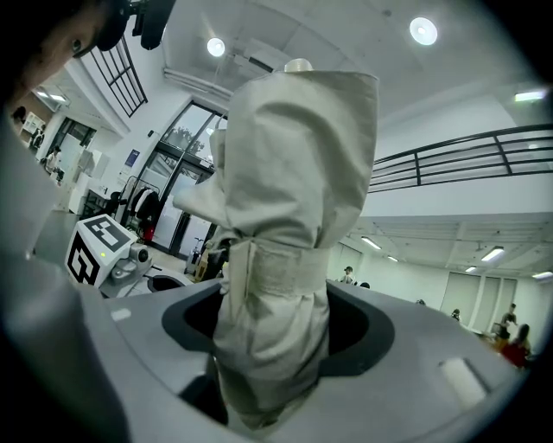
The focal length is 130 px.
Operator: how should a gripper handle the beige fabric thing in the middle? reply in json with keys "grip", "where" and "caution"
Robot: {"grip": "gentle but firm, since the fabric is soft and can slip", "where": "around the cinched band near the middle", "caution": "avoid snagging or pulling on the loose folds"}
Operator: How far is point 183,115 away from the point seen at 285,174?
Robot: 4.79 m.
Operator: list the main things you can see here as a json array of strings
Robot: ["beige fabric-covered object", "white box with black and white markers", "glass doors", "clothes hanging on a rack", "black railings", "ceiling lights", "people in the background"]
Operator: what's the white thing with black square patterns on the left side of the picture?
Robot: a white box with fiducial markers
